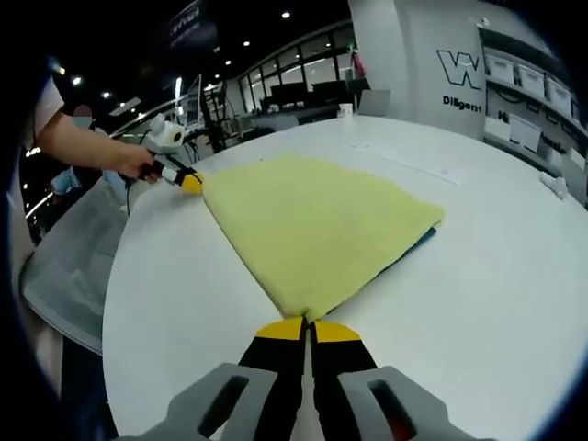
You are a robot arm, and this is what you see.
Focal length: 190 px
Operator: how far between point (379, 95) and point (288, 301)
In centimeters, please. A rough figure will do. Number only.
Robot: 248
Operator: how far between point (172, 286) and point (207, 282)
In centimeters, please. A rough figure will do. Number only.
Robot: 5
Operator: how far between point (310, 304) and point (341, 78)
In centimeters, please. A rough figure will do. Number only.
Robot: 413
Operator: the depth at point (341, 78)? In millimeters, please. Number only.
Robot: 2879
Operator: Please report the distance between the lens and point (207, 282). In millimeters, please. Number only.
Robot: 173
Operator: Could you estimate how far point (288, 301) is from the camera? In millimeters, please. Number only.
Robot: 141
